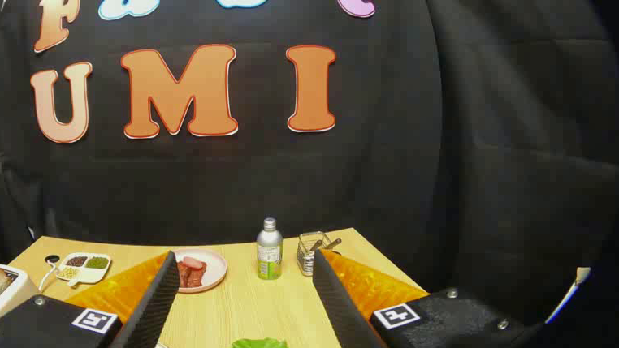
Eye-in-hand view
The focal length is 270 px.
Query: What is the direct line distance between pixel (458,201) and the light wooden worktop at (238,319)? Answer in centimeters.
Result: about 83.5 cm
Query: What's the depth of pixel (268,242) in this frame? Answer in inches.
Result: about 24.0 in
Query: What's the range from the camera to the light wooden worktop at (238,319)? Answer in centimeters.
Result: about 49.4 cm
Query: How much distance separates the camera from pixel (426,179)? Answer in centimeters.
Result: about 96.4 cm
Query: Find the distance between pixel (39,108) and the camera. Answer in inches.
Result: about 22.4 in
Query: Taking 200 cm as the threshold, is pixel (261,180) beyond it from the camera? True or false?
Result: false
